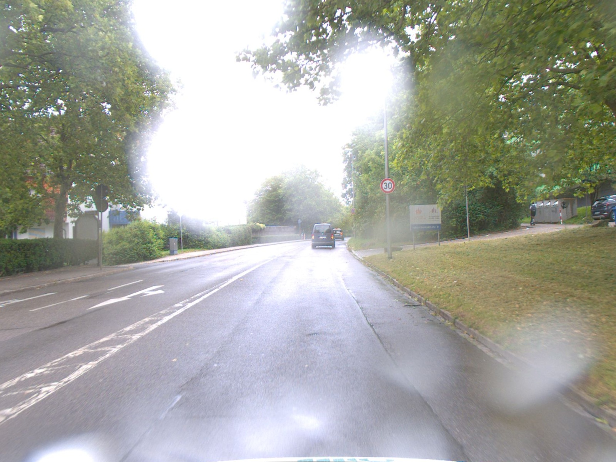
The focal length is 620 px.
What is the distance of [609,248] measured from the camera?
17318 millimetres

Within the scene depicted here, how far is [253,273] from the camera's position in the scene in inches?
853

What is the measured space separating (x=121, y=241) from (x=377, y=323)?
108ft

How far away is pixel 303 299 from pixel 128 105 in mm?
10369

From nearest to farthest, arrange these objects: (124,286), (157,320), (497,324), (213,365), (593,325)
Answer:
(213,365) → (593,325) → (497,324) → (157,320) → (124,286)

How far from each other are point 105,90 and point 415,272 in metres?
11.7

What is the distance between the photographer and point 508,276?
555 inches

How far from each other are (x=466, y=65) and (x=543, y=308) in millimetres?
3678

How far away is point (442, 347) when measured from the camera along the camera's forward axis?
8.12 metres

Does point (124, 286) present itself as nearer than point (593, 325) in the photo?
No

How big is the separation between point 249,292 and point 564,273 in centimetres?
748

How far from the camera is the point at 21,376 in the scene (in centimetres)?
672

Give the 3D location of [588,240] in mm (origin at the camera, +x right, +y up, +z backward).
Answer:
(9297, -282, -20543)

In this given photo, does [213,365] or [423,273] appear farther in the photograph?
[423,273]

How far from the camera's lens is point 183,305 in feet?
42.3

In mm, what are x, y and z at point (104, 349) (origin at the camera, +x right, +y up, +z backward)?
(-2656, -1475, -8173)

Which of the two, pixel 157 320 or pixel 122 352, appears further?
pixel 157 320

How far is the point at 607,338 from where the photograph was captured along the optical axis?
694 cm

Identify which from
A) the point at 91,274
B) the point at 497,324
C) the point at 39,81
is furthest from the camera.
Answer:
the point at 91,274

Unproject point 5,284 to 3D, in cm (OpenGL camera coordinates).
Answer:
(-1002, -170, -2068)

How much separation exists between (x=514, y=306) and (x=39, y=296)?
42.1 ft

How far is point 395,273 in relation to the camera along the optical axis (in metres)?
18.3

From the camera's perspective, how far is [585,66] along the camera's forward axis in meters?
7.49
